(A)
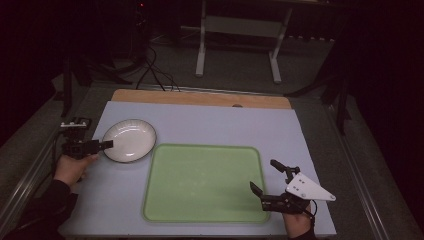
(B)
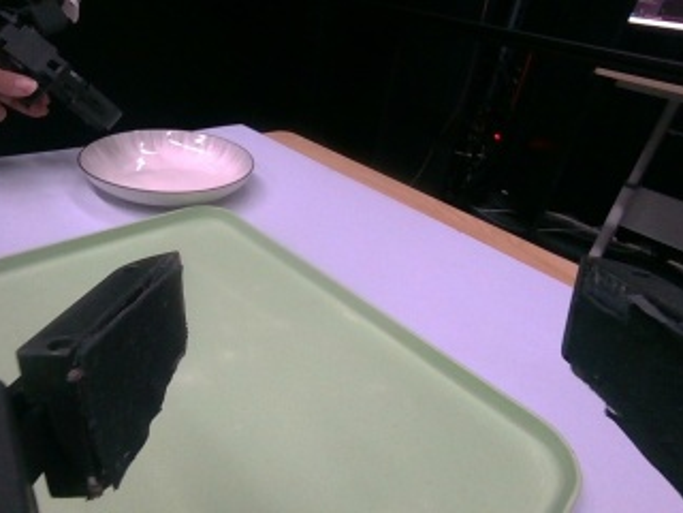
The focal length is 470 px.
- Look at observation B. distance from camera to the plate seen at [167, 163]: 0.554m
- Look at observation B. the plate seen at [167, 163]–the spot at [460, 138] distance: 1.503m
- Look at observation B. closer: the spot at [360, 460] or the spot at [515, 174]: The spot at [360, 460]
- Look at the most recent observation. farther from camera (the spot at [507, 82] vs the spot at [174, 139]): The spot at [507, 82]
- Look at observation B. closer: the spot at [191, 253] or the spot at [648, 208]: The spot at [191, 253]
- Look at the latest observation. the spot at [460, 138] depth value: 1.848m
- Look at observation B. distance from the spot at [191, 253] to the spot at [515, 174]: 1.905m
